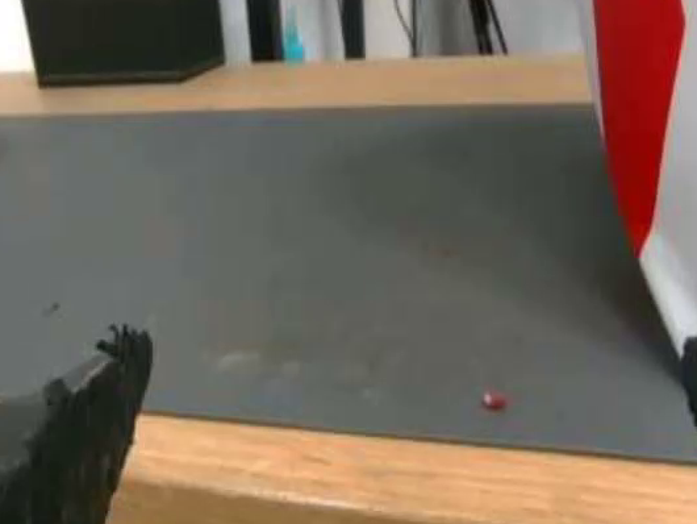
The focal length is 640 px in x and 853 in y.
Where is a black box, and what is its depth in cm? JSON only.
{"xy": [130, 25], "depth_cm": 74.8}
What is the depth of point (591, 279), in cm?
30.9
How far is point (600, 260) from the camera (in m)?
0.33
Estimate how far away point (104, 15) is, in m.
0.75
